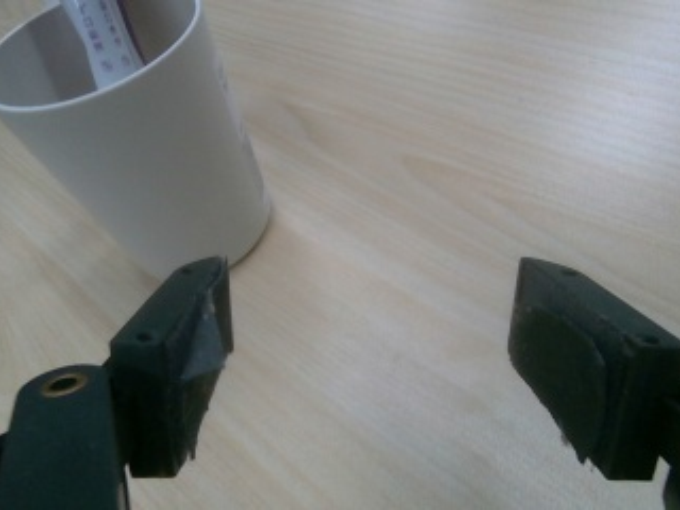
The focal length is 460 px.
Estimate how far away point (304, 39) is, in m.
0.315
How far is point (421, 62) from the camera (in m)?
0.276
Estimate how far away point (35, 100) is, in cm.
16.6
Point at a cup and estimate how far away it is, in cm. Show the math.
Position in the image: (139, 143)
Edges: (47, 169), (233, 102)
Span in pixels = √((233 − 47)² + (169 − 102)²) = 198 px
Actual span ≈ 6.8 cm
Depth = focal length × actual span ÷ span in pixels = 460 × 6.8 ÷ 198 = 15.8 cm
